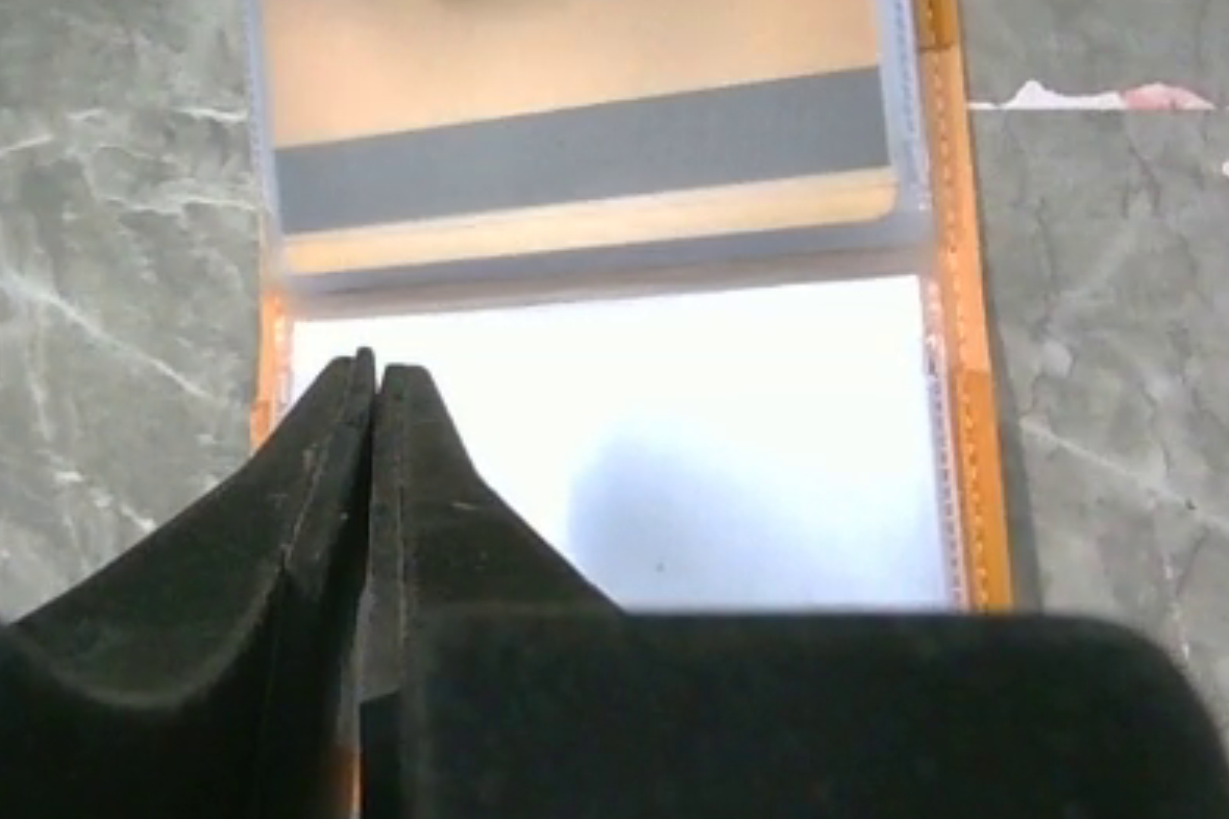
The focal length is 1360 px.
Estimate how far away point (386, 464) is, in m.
0.110
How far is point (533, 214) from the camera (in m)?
0.186
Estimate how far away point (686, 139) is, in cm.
17.9
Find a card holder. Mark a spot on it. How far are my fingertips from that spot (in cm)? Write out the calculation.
Where the fingertips would meet: pixel (372, 392), depth ≈ 14.9 cm
Card holder: pixel (617, 126), depth ≈ 18.2 cm
Forward = object depth - fingertip depth = 18.2 - 14.9 = 3.3 cm
Right of the fingertips ≈ 3.2 cm
Down from the fingertips ≈ -3.1 cm
Total distance = √(forward² + right² + down²) = √(3.3² + 3.2² + (-3.1)²) = 5.5 cm
